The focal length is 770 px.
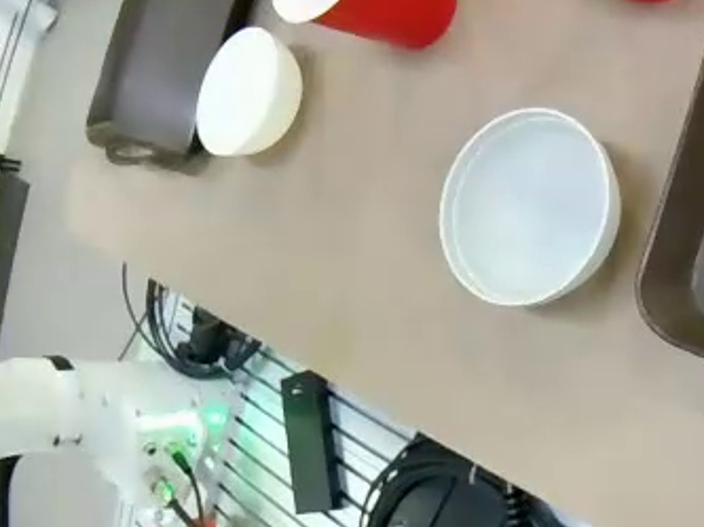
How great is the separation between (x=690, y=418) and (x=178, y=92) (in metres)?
0.60

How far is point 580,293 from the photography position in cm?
43.4

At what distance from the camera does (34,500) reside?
2.98 m

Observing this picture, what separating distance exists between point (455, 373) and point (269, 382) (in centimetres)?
40.3

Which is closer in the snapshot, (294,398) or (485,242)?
(485,242)

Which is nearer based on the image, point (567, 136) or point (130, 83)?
point (567, 136)

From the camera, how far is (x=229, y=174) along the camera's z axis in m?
0.71

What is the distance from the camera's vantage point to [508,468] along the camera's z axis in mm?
454

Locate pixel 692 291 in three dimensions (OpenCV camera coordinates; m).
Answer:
(0.180, 0.011, 0.381)

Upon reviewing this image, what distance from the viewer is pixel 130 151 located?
2.736ft

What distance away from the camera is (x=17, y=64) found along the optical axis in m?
3.43

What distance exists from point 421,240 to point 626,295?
0.526ft

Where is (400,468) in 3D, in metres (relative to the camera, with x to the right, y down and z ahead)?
(0.042, 0.186, 0.679)

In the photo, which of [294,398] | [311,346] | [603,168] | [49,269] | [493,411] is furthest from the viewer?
[49,269]

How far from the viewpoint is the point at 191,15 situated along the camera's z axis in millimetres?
789

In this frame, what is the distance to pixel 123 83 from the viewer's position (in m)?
0.87

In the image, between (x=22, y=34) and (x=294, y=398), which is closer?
(x=294, y=398)

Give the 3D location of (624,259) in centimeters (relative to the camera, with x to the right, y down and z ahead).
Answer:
(15.3, -0.5, 41.6)

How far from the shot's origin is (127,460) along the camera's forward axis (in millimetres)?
882

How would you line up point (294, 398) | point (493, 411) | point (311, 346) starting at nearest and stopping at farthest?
point (493, 411)
point (311, 346)
point (294, 398)

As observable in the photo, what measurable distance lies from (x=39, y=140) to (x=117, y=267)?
114.7cm

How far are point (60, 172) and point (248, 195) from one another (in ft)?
8.62

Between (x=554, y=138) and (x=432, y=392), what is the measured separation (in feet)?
0.61
